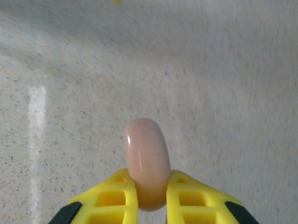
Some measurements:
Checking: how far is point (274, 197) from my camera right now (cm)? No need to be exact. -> 29
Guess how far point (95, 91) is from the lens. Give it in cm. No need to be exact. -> 30
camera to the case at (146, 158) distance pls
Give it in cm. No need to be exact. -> 8
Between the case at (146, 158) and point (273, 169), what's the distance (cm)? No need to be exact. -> 31
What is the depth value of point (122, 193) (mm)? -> 70
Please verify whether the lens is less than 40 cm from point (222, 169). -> Yep.
